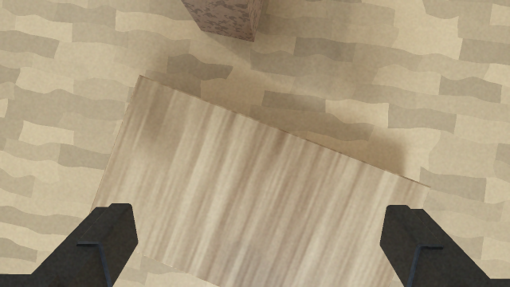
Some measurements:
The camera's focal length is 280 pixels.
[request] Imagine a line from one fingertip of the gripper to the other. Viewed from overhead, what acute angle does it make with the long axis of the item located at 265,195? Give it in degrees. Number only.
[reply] 21
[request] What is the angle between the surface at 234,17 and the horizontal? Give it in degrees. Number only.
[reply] 90
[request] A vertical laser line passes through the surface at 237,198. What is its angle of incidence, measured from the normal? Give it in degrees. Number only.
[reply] 0
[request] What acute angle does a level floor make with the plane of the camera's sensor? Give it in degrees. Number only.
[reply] 4
